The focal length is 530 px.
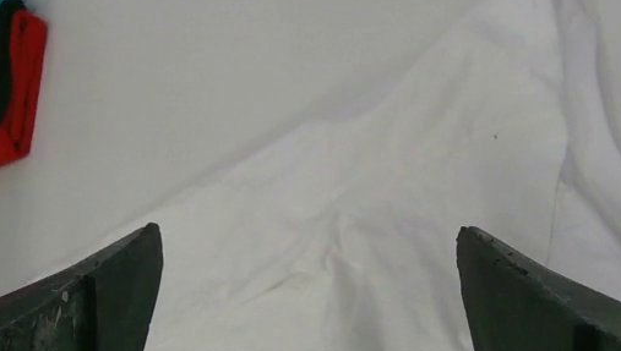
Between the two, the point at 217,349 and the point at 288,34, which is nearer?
the point at 217,349

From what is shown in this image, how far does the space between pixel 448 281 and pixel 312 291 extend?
102 mm

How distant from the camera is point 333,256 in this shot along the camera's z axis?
15.10 inches

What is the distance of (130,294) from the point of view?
0.124 metres

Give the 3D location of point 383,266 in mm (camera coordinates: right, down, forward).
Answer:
(50, 61, 360)

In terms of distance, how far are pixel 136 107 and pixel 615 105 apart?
441 mm

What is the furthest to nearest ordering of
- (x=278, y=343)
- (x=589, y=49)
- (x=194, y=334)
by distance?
(x=194, y=334) > (x=278, y=343) > (x=589, y=49)

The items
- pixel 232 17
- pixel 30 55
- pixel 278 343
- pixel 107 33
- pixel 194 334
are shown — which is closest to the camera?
pixel 278 343

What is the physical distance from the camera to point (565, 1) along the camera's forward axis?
0.332 metres

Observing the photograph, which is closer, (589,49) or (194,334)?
(589,49)

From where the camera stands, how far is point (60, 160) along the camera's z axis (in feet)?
2.009

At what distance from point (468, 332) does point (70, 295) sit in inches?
10.67

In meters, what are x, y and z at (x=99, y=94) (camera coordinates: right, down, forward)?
(-0.237, -0.091, 0.599)

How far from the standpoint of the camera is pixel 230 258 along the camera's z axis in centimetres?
43.5

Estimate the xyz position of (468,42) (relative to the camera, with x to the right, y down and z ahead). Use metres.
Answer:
(0.110, -0.093, 0.362)

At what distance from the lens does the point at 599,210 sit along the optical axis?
295 millimetres

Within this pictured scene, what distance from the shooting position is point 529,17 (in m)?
0.342

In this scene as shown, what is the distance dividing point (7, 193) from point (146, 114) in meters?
0.254

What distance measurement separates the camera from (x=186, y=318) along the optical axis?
17.59 inches

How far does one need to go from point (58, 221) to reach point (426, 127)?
0.427m

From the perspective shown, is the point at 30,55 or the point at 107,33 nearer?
the point at 107,33

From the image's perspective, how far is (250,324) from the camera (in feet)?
1.346

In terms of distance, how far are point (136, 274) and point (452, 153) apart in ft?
0.868
